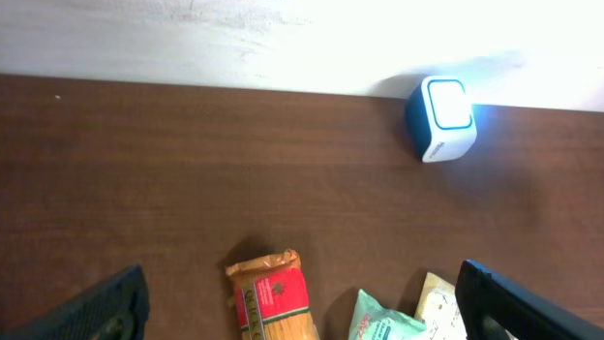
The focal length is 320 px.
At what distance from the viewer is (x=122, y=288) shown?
0.088 meters

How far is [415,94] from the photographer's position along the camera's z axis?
20.57 inches

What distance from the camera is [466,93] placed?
519 mm

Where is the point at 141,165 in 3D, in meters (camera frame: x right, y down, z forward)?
(-0.224, -0.007, 0.439)

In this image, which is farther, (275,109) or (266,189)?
(275,109)

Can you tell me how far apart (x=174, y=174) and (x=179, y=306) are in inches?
6.87

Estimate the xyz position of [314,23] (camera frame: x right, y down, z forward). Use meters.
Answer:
(0.017, -0.211, 0.451)

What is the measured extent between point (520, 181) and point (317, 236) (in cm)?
39.9

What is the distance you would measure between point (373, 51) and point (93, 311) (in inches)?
20.10

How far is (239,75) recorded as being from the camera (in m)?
0.523

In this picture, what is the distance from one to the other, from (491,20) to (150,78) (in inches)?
21.29

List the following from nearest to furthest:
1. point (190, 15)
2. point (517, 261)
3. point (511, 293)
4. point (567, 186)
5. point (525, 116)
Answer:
point (511, 293), point (190, 15), point (517, 261), point (567, 186), point (525, 116)

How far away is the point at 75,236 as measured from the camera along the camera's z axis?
377mm

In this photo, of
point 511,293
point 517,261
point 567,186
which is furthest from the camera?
point 567,186

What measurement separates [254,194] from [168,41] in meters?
0.254

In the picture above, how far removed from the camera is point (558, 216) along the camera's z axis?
0.535 metres

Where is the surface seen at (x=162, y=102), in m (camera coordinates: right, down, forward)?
(-0.222, -0.107, 0.497)

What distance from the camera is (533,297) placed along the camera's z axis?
0.221ft

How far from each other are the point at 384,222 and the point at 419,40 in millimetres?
290

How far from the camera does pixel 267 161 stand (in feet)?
1.576

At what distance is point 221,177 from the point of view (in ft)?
1.484

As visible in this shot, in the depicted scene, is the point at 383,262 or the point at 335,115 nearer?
the point at 383,262
